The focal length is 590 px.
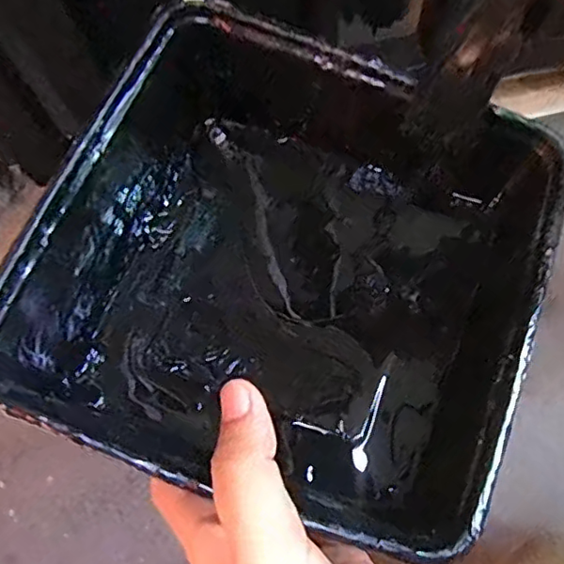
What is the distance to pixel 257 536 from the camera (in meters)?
0.183

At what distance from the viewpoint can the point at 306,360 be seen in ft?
0.955

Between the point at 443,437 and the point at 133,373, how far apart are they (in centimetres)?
14.8

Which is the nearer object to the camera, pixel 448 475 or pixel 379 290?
pixel 448 475

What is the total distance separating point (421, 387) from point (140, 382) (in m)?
0.133

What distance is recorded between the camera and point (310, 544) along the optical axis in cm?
19.1

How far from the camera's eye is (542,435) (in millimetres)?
599

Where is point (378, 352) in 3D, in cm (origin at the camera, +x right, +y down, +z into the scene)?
(4.9, 3.6, 29.1)

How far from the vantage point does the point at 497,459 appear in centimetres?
20.5

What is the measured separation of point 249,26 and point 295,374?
0.161m

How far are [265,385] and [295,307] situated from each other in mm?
44

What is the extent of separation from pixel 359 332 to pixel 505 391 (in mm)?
92

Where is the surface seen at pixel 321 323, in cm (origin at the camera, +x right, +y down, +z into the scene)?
(2.1, 2.2, 29.9)

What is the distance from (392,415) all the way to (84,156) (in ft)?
0.574

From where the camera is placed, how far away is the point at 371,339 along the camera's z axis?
294 millimetres

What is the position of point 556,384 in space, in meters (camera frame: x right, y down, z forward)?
(0.301, 0.113, 0.617)

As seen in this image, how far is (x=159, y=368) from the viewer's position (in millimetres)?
283

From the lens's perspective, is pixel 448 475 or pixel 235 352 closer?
pixel 448 475

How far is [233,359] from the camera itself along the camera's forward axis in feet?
0.943

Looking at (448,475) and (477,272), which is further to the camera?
(477,272)

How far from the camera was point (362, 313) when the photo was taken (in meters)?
0.299
